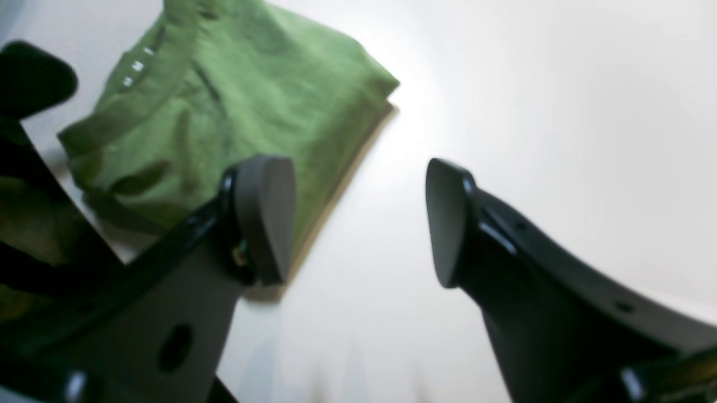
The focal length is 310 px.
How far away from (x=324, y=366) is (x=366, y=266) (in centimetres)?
6.8

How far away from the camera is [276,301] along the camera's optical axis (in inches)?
8.06

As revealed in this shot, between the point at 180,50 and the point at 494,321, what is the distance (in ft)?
0.81

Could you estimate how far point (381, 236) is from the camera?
21.6 cm

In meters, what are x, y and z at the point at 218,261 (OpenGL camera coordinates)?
(-0.036, -0.015, -0.079)

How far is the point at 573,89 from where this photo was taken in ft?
0.82

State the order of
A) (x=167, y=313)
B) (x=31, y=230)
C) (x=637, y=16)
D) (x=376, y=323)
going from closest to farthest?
1. (x=167, y=313)
2. (x=376, y=323)
3. (x=637, y=16)
4. (x=31, y=230)

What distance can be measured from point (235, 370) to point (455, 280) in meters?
0.17

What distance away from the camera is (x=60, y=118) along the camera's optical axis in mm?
251

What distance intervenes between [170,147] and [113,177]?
4.0 centimetres

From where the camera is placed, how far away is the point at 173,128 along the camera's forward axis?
19.6 cm

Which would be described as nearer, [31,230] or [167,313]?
[167,313]

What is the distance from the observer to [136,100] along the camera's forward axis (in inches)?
7.90

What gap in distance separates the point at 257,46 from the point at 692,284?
33.9 cm

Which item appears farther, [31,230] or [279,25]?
[31,230]

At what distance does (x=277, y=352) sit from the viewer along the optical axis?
0.645ft

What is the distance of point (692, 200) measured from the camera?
22.2 centimetres

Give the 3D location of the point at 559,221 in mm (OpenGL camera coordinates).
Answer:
(143, -14, -218)

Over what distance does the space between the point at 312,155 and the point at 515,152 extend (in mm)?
155

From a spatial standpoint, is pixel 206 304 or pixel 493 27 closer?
pixel 206 304

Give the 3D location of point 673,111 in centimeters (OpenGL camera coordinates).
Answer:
(25.4, 7.3, -24.5)

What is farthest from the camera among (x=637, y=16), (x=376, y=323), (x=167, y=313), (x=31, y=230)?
(x=31, y=230)

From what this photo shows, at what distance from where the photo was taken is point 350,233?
21.7 cm
